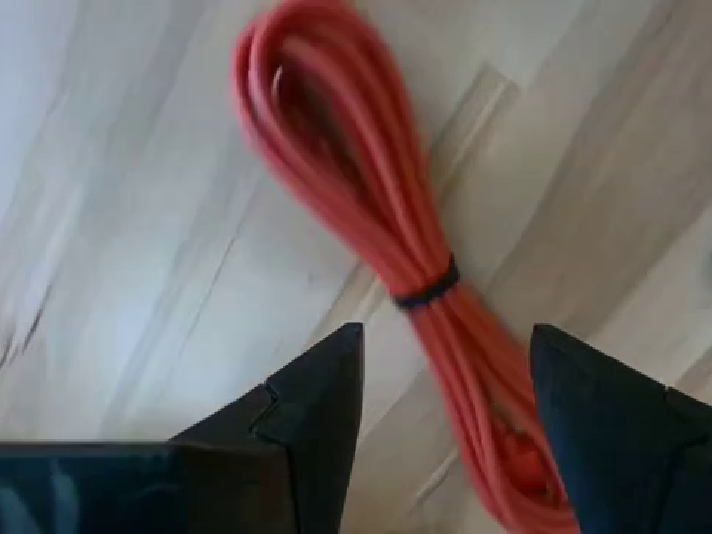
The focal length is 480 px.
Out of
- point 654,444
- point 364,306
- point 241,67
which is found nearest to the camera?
point 654,444

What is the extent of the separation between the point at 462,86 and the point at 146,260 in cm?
8.5

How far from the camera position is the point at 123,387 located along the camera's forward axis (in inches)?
5.24

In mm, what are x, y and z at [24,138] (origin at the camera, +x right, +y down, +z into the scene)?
(-72, -28, 113)

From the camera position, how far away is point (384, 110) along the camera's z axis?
0.101 metres

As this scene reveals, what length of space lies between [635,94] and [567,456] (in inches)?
3.23

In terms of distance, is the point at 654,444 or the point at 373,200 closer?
the point at 654,444

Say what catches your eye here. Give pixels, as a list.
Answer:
- coiled red cable (389, 236)

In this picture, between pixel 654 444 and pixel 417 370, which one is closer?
pixel 654 444

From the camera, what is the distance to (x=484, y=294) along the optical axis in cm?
12.2

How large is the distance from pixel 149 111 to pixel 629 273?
0.122m

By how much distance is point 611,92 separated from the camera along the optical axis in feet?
0.344

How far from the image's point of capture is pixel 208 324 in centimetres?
12.6

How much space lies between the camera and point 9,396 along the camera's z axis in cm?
13.4

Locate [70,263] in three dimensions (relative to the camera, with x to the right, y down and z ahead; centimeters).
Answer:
(-6.8, -0.1, 12.2)

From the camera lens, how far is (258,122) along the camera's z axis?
10.2cm

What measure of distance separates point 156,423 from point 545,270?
112mm

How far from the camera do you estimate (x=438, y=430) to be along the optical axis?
13.6cm
